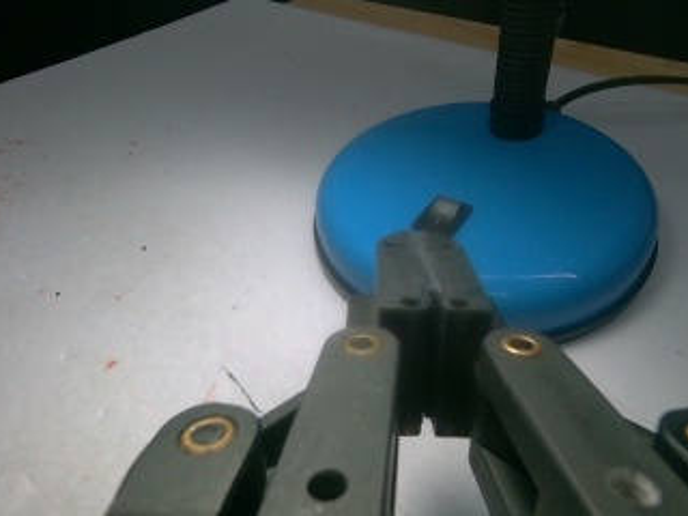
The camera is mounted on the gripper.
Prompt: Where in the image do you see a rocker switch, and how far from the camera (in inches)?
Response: column 441, row 216, 6.7 inches

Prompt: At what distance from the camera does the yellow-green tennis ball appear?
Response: yellow-green tennis ball not visible

